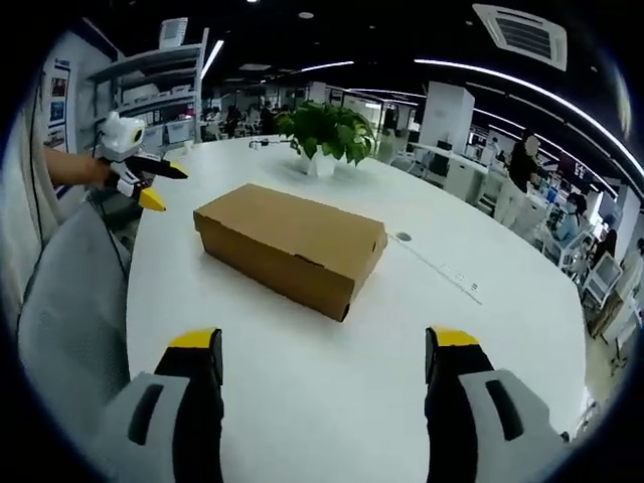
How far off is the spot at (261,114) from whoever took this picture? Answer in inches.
209.1in
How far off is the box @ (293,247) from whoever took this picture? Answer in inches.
10.6in
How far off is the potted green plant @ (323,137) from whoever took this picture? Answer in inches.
26.1in
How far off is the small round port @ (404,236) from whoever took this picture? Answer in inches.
19.5in
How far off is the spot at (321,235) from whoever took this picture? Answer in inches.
11.6in
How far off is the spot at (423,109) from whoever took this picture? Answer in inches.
181.4in
